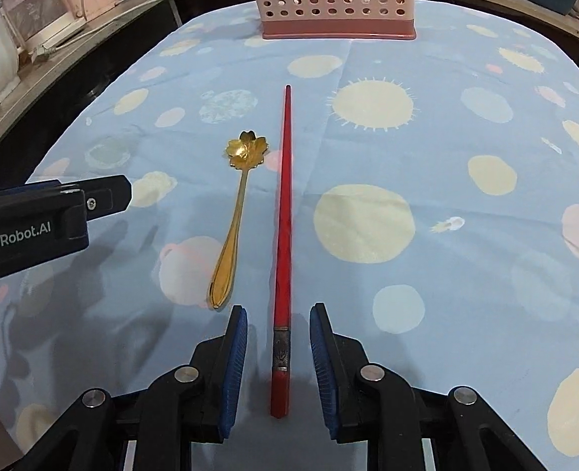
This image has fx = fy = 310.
Question: Depth-wise, point (256, 209) or point (240, 353): which comes first?
Answer: Point (240, 353).

Question: Which of point (55, 119) and point (222, 179) is the camera farther from?
Answer: Point (55, 119).

Question: What distance is point (390, 181) from the camera at?
Answer: 17.3 cm.

Question: How far would I have to move to get from point (256, 209) to point (55, 119) in a straight line?
Answer: 62.5 cm.

